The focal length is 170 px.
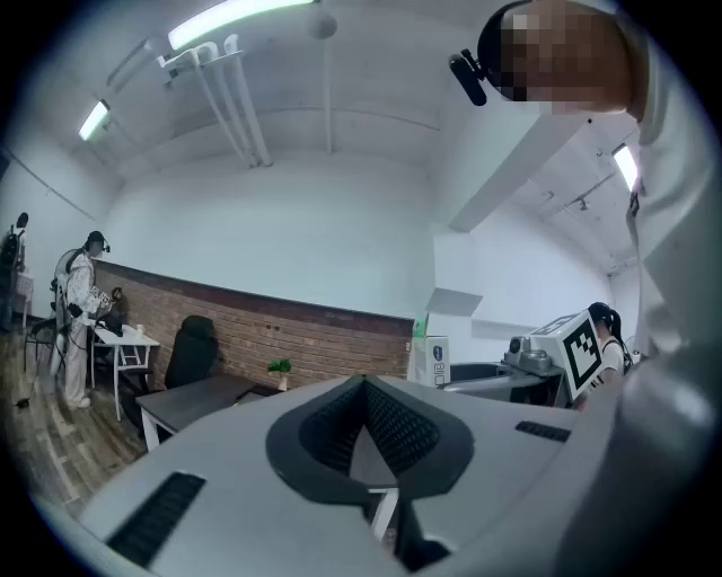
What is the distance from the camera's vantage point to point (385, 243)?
1.35 m

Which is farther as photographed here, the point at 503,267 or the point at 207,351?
the point at 503,267

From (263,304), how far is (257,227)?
0.68 meters

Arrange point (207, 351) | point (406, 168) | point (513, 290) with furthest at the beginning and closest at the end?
point (406, 168)
point (513, 290)
point (207, 351)

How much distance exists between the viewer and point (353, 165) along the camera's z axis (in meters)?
1.56

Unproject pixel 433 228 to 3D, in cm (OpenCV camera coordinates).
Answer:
(55.7, -45.7, 118.3)

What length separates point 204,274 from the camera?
1.17 m

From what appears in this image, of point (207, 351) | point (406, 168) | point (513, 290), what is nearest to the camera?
point (207, 351)

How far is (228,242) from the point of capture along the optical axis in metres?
1.25

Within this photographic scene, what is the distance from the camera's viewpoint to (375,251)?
1329 millimetres

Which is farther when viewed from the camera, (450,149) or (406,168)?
(406,168)

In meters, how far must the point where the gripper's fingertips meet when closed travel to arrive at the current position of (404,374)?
1.35

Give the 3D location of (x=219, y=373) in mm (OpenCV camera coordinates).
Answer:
(-1195, 726, 1111)

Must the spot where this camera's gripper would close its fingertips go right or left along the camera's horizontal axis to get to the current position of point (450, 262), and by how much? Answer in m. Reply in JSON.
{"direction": "right", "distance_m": 0.638}

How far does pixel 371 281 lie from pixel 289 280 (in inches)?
24.40

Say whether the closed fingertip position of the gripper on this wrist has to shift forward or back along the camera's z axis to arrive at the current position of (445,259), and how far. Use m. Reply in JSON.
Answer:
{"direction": "forward", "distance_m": 1.009}

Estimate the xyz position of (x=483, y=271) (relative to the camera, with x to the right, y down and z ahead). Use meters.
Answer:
(1.131, -0.161, 1.353)

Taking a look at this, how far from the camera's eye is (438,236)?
3.829ft

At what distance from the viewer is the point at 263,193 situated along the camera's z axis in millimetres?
1398

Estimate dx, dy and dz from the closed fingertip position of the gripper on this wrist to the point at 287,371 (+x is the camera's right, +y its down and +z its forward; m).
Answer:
(-0.484, 0.491, 0.889)

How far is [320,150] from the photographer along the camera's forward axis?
1600 mm

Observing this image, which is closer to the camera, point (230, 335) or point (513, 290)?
point (230, 335)

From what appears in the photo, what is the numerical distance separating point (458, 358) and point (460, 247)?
2.762 ft

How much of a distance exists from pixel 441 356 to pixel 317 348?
125.2 centimetres

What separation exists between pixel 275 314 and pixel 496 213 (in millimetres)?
2546

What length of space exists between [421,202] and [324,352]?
5.320 ft

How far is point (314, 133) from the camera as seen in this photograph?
1.41 m
